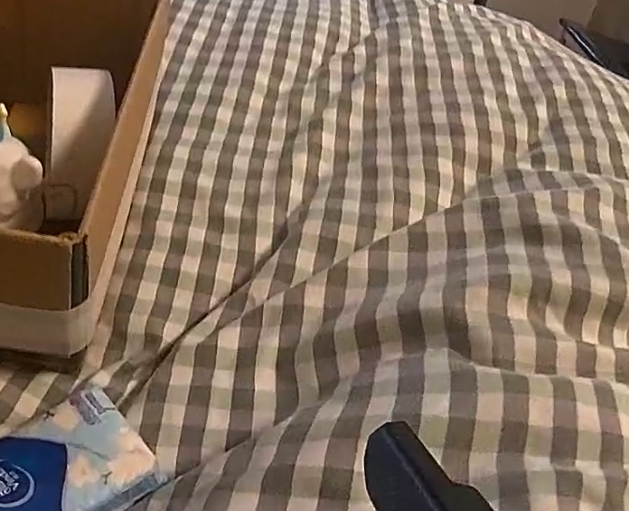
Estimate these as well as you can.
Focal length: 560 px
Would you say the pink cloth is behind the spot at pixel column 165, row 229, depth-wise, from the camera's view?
I don't see the pink cloth anywhere in the frame.
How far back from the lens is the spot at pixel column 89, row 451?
It's 181 mm away.
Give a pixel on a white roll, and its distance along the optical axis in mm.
column 82, row 122, 235 mm
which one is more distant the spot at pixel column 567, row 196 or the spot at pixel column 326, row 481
The spot at pixel column 567, row 196 is further away.
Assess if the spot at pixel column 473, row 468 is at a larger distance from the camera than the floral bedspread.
I can't see the floral bedspread here.
